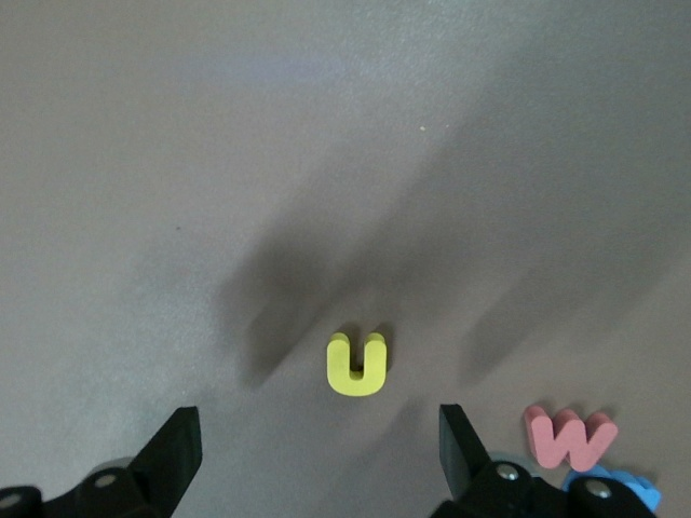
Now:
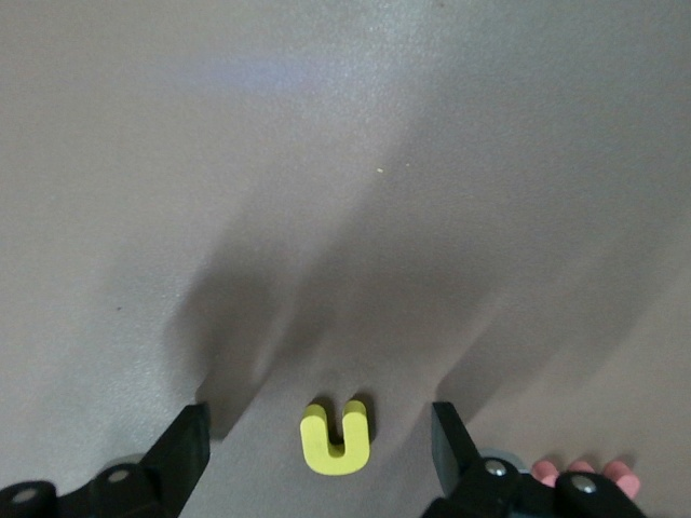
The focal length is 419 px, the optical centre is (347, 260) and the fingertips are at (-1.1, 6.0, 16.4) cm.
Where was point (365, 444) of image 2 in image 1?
[382, 369]
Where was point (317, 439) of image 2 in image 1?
[341, 361]
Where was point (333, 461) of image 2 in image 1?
[352, 383]
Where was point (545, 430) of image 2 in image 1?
[541, 378]
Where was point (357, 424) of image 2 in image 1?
[377, 350]
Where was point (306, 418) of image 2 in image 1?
[333, 341]
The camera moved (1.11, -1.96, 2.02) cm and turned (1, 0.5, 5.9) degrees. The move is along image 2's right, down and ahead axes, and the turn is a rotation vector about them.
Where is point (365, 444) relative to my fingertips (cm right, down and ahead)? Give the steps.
In image 1: (382, 369)
Lens distortion: small
Corrected for the turn = (382, 369) rotated by (-1, -0.5, -5.9) degrees = (390, 373)
Disparity in y = 373 − 444 = -71 px
Pixels from centre = 373 − 260 = 113 px
Depth = (focal length × move down − pixels from centre × move ahead) ÷ disparity = (419 × (-1.96) − 113 × 2.02) ÷ (-71) = (-821.24 − 228.26) ÷ (-71) = -1049.5 ÷ (-71) = 14.8 cm
Right of the camera = (x − centre x) × depth ÷ focal length = (365 − 347) × 14.8 ÷ 419 = 0.6 cm
Down from the camera = (y − centre y) × depth ÷ focal length = (444 − 260) × 14.8 ÷ 419 = 6.5 cm
From the fingertips = (right, down, depth) − fingertips = (0.6, 6.5, 14.8) − (-1.1, 6.0, 16.4) = (1.7, 0.5, -1.6) cm
Between the fingers? yes
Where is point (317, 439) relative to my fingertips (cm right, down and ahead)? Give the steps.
In image 1: (341, 361)
Lens distortion: small
Corrected for the turn = (341, 361) rotated by (-1, -0.5, -5.9) degrees = (348, 369)
Disparity in y = 369 − 439 = -70 px
Pixels from centre = 369 − 260 = 109 px
Depth = (focal length × move down − pixels from centre × move ahead) ÷ disparity = (419 × (-1.96) − 109 × 2.02) ÷ (-70) = (-821.24 − 220.18) ÷ (-70) = -1041.42 ÷ (-70) = 14.9 cm
Right of the camera = (x − centre x) × depth ÷ focal length = (317 − 347) × 14.9 ÷ 419 = -1.1 cm
Down from the camera = (y − centre y) × depth ÷ focal length = (439 − 260) × 14.9 ÷ 419 = 6.4 cm
From the fingertips = (right, down, depth) − fingertips = (-1.1, 6.4, 14.9) − (-1.1, 6.0, 16.4) = (0.0, 0.4, -1.5) cm
Between the fingers? yes
